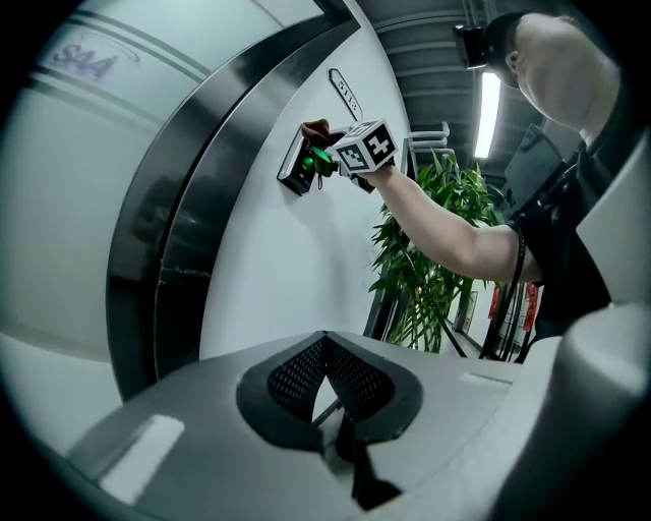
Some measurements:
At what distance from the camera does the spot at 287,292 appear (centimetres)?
41.2 centimeters

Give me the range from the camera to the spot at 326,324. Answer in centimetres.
59.8 centimeters

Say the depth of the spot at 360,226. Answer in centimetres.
68.9 centimeters

